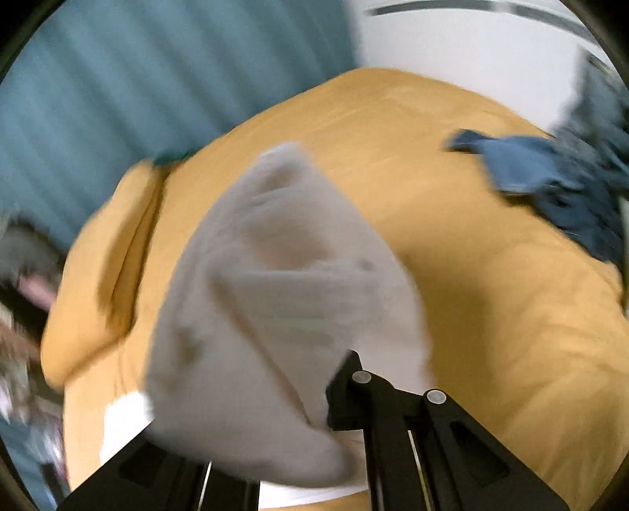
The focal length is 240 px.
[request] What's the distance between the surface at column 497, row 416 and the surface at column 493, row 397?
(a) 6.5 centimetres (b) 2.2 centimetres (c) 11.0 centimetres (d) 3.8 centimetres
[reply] (b)
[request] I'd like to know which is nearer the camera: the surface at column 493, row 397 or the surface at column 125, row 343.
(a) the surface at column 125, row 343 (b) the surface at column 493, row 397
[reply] (b)
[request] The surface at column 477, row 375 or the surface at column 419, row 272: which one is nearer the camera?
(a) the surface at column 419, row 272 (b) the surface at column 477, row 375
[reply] (b)
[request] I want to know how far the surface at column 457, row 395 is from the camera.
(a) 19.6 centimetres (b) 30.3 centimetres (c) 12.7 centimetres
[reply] (a)
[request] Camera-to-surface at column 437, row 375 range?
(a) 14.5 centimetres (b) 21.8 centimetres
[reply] (b)
